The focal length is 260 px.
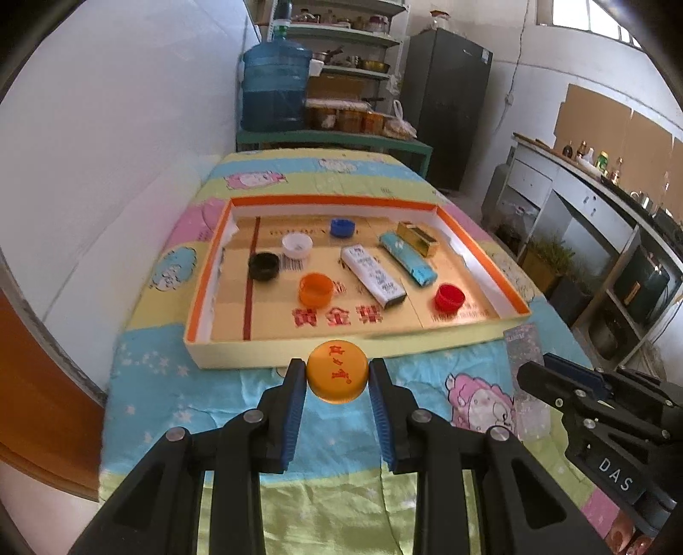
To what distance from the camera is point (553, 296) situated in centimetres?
100.0

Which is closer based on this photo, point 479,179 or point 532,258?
point 532,258

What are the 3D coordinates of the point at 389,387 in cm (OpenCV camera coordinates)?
(2.0, 3.5, 9.6)

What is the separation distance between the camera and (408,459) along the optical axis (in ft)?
0.213

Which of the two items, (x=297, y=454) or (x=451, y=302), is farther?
(x=451, y=302)

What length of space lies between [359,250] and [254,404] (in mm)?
178

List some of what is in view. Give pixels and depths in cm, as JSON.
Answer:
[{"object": "orange cap", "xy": [337, 375], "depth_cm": 11.4}]

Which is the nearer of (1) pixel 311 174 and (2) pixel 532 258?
(1) pixel 311 174

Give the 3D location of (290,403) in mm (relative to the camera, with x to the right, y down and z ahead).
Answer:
(-17, 38, 88)

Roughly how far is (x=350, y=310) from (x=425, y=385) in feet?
0.293

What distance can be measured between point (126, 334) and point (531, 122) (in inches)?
94.30

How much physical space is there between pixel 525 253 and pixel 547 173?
463 millimetres

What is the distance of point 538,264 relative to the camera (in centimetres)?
105.5

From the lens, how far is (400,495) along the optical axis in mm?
124

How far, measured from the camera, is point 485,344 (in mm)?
215

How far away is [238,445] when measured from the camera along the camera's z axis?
0.063m

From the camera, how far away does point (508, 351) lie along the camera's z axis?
5.61 inches

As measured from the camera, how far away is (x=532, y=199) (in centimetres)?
104.0
